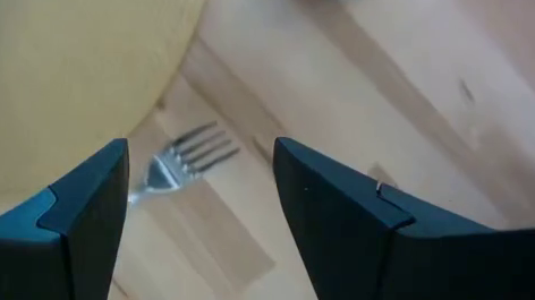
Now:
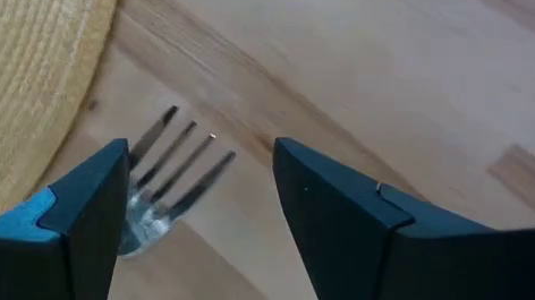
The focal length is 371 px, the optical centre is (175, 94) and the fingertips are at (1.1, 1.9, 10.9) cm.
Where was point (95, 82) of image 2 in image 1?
[165, 92]
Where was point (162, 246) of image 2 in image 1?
[189, 190]
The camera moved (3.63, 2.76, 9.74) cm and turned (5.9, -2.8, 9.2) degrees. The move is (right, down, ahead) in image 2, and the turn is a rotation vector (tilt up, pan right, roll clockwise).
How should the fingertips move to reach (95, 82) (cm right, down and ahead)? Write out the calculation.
Same point in image 1: (165, 92)
Lens distortion: small
Without the rotation = (165, 92) rotated by (-5.9, 2.8, -9.2) degrees = (186, 130)
Shift in x = 186 - 95 = 91 px
Pixels from centre = 186 - 175 = 11 px
Depth = (focal length · move right - pixels from centre · move ahead) / shift = (371 · 3.63 - 11 · 9.74) / 91 = (1346.73 - 107.14) / 91 = 1239.59 / 91 = 13.6 cm
Right of the camera = (x - centre x) · depth / focal length = (95 - 175) · 13.6 / 371 = -2.9 cm
Down from the camera = (y - centre y) · depth / focal length = (82 - 94) · 13.6 / 371 = -0.4 cm
Offset = (right, down, depth) - fingertips = (-2.9, -0.4, 13.6) - (1.1, 1.9, 10.9) = (-4.0, -2.3, 2.7) cm
Between the fingers? no
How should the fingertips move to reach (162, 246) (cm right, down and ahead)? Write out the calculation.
Same point in image 1: (189, 190)
Lens distortion: small
Without the rotation = (189, 190) rotated by (-5.9, 2.8, -9.2) degrees = (227, 227)
Shift in x = 227 - 162 = 65 px
Pixels from centre = 227 - 175 = 52 px
Depth = (focal length · move right - pixels from centre · move ahead) / shift = (371 · 3.63 - 52 · 9.74) / 65 = (1346.73 - 506.48) / 65 = 840.25 / 65 = 12.9 cm
Right of the camera = (x - centre x) · depth / focal length = (162 - 175) · 12.9 / 371 = -0.5 cm
Down from the camera = (y - centre y) · depth / focal length = (246 - 94) · 12.9 / 371 = 5.3 cm
Offset = (right, down, depth) - fingertips = (-0.5, 5.3, 12.9) - (1.1, 1.9, 10.9) = (-1.6, 3.4, 2.0) cm
Between the fingers? no
